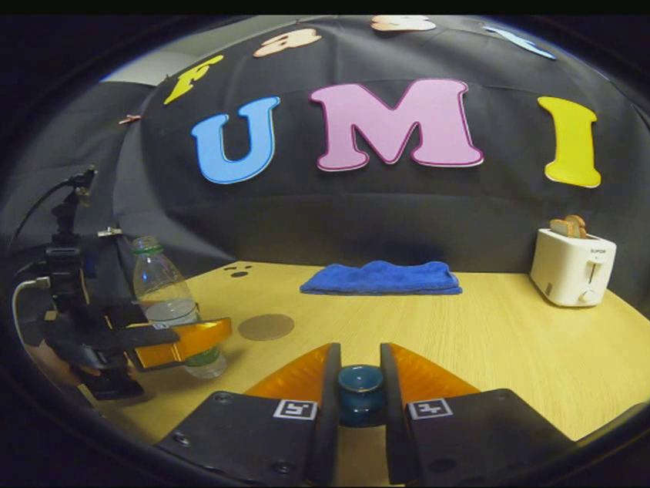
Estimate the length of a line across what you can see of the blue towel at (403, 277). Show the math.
Actual span ~ 35.0 cm
Edges: (311, 277), (455, 277)
Span in pixels = 455 - 311 = 144 px
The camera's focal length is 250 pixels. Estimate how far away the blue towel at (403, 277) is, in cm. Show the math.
Distance from the camera = focal length * actual span / span in pixels = 250 * 35.0 / 144 = 60.8 cm
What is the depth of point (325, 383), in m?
0.09
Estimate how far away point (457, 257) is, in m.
0.60
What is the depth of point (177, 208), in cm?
73.4
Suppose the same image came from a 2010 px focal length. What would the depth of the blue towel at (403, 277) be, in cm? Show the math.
Distance from the camera = focal length * actual span / span in pixels = 2010 * 35.0 / 144 = 488.5 cm
